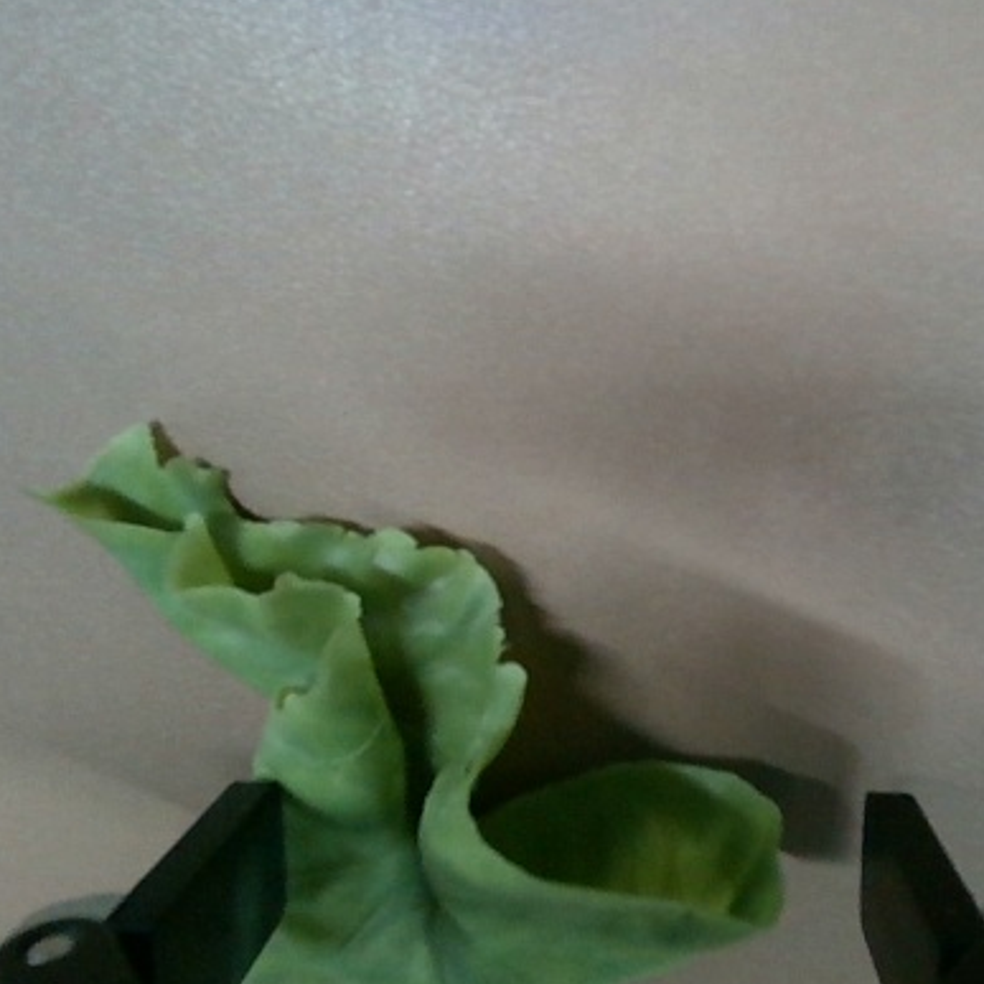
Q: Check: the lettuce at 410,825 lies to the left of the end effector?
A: yep
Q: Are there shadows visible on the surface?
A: Yes, there are.
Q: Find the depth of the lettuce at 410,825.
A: approx. 146 mm
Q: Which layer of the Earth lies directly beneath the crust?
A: The mantle lies directly beneath the Earth's crust.
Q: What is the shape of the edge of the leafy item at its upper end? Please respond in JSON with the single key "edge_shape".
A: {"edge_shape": "wavy and ruffled"}
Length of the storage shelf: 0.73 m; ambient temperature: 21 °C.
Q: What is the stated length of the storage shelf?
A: 0.73 m
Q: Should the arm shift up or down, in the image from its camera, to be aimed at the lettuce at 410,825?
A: up
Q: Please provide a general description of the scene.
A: A crumpled, leafy green item resembling lettuce lies in the lower part of the view on a plain beige-grey surface. Dark gripper fingers are visible at the lower left and lower right edges. Soft shadows fall across the surface, and a pale sheen appears near the top.
